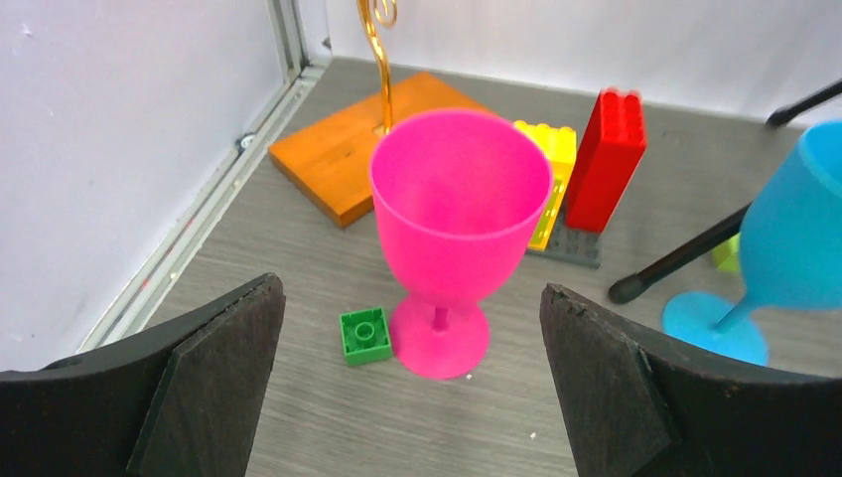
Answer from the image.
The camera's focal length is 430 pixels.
Robot self-check: advance 2.7 cm in gripper direction; still short of the blue goblet at (790, 231)? Answer yes or no.
yes

Relative to my gripper, is the blue goblet at (790, 231) on the left or the right?
right

gripper has to go left to reach the pink plastic goblet at (460, 173)? Answer yes or no.
no

How far should I advance the hand so its fingertips are level with the pink plastic goblet at (460, 173) in centimetres?
10 cm

